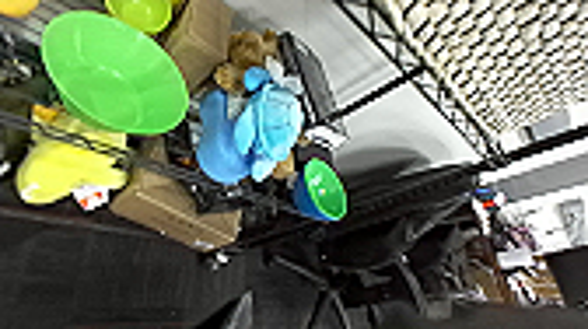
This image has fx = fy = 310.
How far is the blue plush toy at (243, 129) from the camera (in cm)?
58.3
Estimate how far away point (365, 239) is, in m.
1.164
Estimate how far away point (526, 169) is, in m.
1.591
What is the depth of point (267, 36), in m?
0.659
